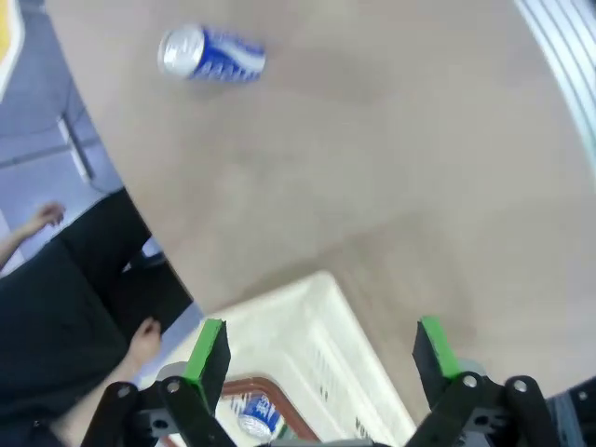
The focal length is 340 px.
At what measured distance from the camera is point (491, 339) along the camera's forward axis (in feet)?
1.275

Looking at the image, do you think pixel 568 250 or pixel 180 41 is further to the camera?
pixel 568 250

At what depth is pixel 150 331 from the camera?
799 millimetres

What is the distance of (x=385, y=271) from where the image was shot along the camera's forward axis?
40.8cm

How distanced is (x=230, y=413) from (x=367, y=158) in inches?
17.24

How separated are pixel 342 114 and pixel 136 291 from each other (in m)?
0.717

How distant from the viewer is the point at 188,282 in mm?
527

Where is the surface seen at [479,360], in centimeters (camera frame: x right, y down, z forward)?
(25.8, 18.5, 40.4)

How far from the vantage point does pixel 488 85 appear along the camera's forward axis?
0.971 feet

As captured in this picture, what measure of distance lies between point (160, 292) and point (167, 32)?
692mm

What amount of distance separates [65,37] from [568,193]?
836mm

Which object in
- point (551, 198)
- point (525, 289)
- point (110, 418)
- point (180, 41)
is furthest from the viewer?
point (525, 289)

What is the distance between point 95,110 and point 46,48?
204.7 centimetres

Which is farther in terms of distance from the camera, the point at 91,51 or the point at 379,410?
the point at 91,51

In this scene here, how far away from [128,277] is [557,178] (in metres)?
0.939

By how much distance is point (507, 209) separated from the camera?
33.2 centimetres

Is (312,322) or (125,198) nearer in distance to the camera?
(312,322)

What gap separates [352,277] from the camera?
426 millimetres

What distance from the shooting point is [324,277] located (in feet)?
1.410

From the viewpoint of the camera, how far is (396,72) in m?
0.326

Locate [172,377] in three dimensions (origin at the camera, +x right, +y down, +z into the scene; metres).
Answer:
(-0.039, 0.047, 0.096)

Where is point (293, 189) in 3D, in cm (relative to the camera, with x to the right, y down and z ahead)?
(-0.3, -5.0, 41.3)

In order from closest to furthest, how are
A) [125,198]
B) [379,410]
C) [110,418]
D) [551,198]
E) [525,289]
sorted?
[110,418]
[551,198]
[525,289]
[379,410]
[125,198]
